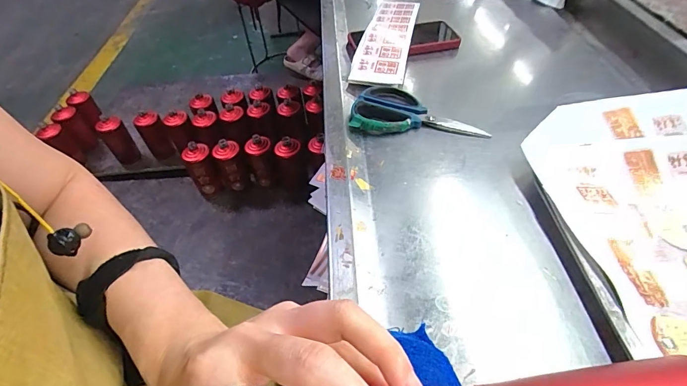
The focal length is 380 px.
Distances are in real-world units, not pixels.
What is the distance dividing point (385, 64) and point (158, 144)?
1.085 metres

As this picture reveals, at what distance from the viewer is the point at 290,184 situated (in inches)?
46.89

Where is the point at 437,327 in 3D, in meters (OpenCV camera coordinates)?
(0.074, 0.105, 0.302)

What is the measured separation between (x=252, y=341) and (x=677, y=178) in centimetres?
42.9

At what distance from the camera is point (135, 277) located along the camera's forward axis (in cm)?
26.9

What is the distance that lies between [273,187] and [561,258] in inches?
37.56

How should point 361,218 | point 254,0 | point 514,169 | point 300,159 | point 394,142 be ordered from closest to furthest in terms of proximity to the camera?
1. point 361,218
2. point 514,169
3. point 394,142
4. point 300,159
5. point 254,0

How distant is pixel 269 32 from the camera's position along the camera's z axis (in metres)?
2.076

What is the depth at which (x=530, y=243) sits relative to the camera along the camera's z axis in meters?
0.350

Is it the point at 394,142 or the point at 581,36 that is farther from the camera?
the point at 581,36

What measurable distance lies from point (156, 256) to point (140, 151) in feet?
4.162

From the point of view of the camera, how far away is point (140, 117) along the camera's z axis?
1298 mm

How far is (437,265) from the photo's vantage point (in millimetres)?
337

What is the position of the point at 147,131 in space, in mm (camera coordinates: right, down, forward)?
(-691, -218, 1357)

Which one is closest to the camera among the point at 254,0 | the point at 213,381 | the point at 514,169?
the point at 213,381

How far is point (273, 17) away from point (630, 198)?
1.974 metres

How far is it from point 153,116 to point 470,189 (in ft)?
3.990

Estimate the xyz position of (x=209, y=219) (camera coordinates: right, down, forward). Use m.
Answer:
(-0.414, 0.082, 1.192)

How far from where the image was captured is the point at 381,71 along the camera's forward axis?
0.553 m

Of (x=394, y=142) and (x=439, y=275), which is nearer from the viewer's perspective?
(x=439, y=275)

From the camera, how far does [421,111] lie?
479 millimetres

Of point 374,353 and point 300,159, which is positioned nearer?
point 374,353

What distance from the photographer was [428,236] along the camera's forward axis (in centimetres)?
35.8
